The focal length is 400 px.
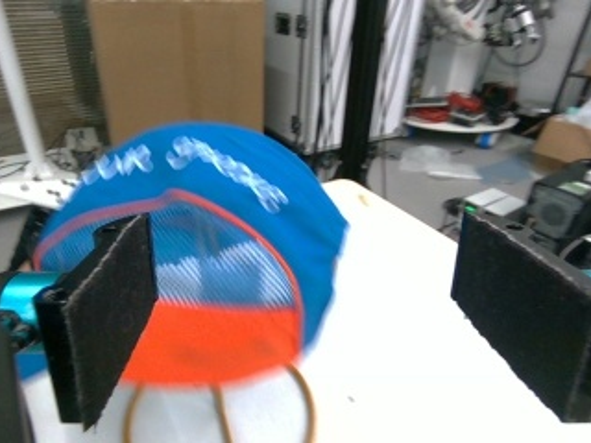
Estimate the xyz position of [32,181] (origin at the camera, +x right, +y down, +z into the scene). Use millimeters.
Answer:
(-1322, -200, 1905)

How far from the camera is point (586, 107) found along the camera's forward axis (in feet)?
7.862

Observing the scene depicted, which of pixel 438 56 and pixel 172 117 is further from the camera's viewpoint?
pixel 438 56

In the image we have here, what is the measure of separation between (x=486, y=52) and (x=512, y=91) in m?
0.418

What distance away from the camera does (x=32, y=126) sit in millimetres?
1716

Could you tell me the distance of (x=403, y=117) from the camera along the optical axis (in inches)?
108.21

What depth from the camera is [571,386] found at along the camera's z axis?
2.87 inches

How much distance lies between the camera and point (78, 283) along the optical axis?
66 mm

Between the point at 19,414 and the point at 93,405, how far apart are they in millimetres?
29

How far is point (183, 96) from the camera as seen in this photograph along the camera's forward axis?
1.788 metres

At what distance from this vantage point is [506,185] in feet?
7.619

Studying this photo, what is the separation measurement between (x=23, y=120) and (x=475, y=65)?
290.6 centimetres

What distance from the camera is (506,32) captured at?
2.665 m

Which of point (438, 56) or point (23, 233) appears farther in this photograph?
point (438, 56)

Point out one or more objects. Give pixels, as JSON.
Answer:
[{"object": "cap", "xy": [241, 213]}]

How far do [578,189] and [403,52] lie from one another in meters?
1.299

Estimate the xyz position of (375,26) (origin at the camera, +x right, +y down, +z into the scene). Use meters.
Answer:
(0.258, -0.633, 1.323)

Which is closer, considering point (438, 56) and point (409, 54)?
point (409, 54)
